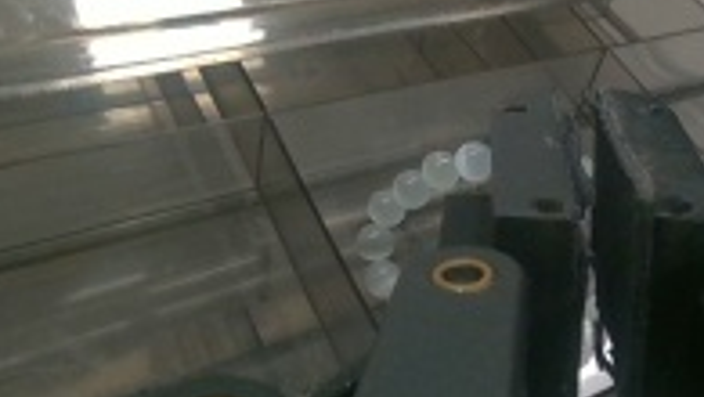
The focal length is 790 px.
The range from the camera to point (5, 55) is 107 mm.
The range from the camera to point (467, 344) is 64 mm.
The range from the camera to the box located at (178, 19) is 116 mm.
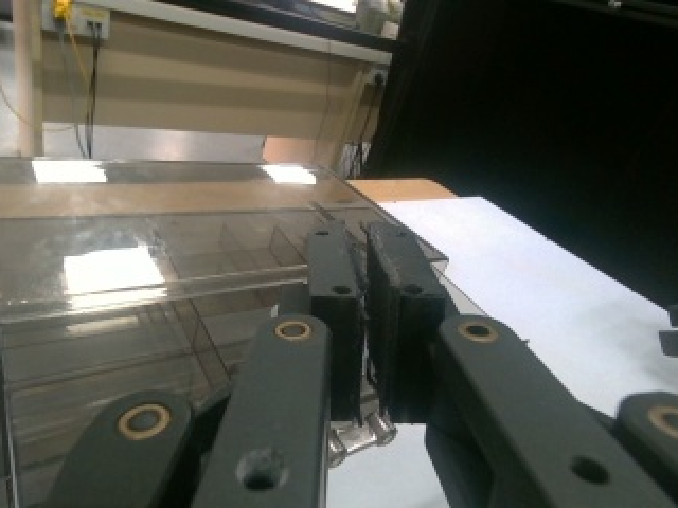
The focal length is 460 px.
The range from the camera to point (90, 111) is 1443 mm.
The range from the camera to the metal clasp located at (354, 434) is 172 mm.
The range from the camera to the box located at (123, 263) is 185 mm.
